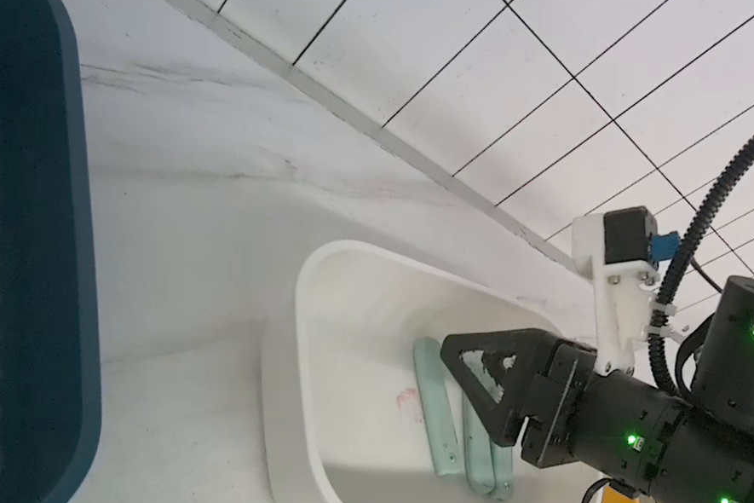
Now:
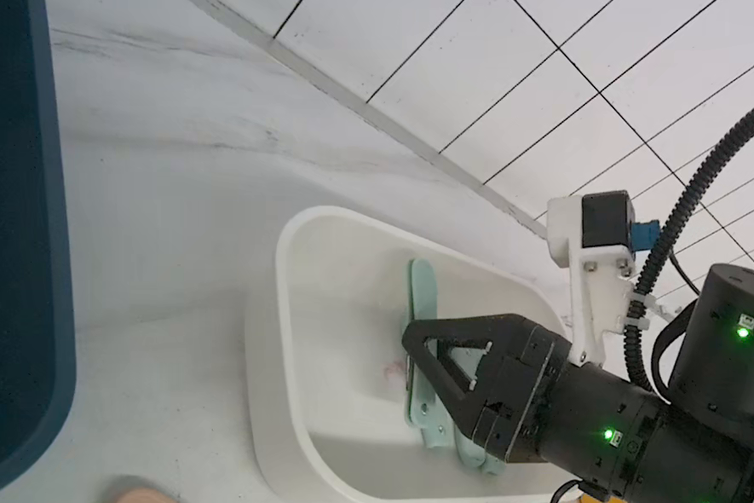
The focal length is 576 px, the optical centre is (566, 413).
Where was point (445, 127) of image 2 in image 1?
[459, 151]
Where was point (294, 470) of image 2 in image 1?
[307, 501]
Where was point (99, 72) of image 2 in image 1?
[125, 105]
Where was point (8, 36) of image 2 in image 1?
[41, 79]
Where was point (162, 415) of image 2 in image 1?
[180, 448]
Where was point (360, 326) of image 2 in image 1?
[375, 355]
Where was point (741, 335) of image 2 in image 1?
moved
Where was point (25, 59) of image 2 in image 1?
[56, 103]
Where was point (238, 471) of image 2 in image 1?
out of view
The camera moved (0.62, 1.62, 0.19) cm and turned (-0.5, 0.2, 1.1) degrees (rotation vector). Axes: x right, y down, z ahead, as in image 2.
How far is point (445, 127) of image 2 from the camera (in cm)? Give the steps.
Same point in image 1: (459, 151)
Lens distortion: small, but non-square pixels can throw off triangulation
Depth by eye ≈ 52.3 cm
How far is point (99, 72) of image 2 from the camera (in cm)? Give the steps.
Same point in image 1: (125, 105)
Lens distortion: small, but non-square pixels can throw off triangulation
Depth by eye ≈ 30.0 cm
